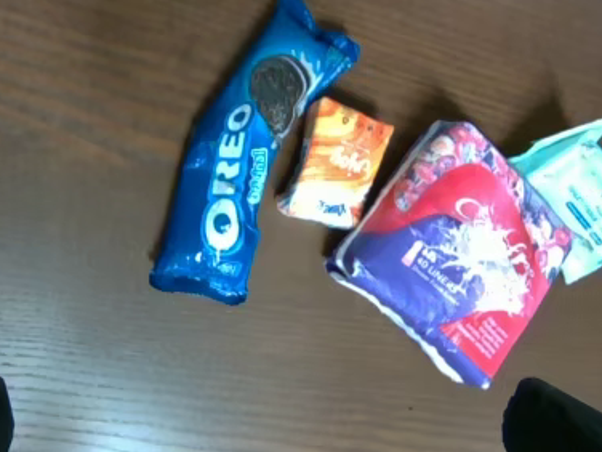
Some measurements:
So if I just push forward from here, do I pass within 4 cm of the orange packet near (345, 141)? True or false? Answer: false
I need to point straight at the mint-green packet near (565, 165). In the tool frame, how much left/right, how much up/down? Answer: The gripper should go 21.2 cm right and 4.9 cm down.
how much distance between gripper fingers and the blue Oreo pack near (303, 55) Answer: Around 25.1 cm, I'd say.
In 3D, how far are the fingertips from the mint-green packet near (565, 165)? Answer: Distance is 34.2 cm.
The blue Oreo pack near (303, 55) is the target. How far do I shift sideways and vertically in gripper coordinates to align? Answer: The in-plane displacement from the gripper axis to the blue Oreo pack near (303, 55) amounts to 2.8 cm right and 2.6 cm up.
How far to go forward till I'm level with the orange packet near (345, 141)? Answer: Roughly 23.4 cm.
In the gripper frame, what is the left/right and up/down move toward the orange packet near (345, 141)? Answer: In the gripper's own frame, pointing the fingers straight at the orange packet near (345, 141) calls for a shift of 5.4 cm right and 2.3 cm down.
